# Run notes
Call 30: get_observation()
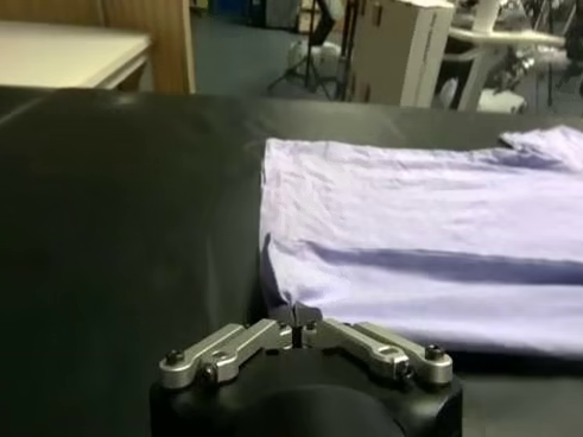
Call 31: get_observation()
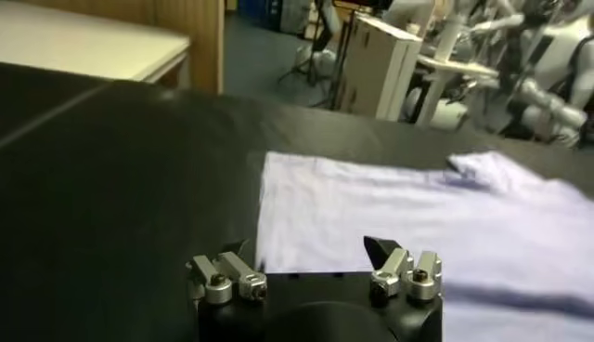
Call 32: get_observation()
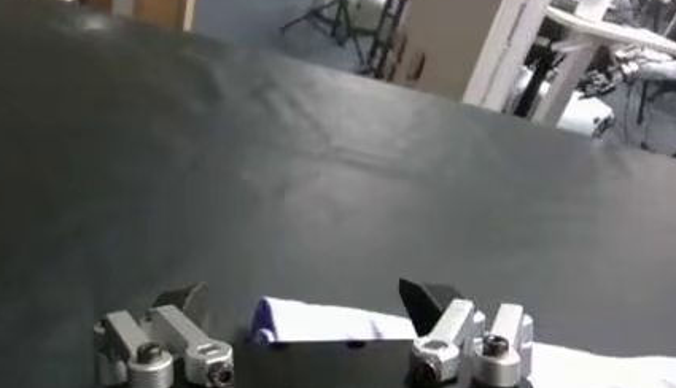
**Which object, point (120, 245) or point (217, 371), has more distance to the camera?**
Point (120, 245)

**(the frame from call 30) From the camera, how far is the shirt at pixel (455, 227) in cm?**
34.9 centimetres

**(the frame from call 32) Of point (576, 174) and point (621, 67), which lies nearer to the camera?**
Point (576, 174)

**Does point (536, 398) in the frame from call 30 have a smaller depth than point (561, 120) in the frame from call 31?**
Yes

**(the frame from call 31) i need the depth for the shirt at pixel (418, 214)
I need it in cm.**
39.6 centimetres

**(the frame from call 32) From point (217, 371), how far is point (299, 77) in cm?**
40.2 centimetres

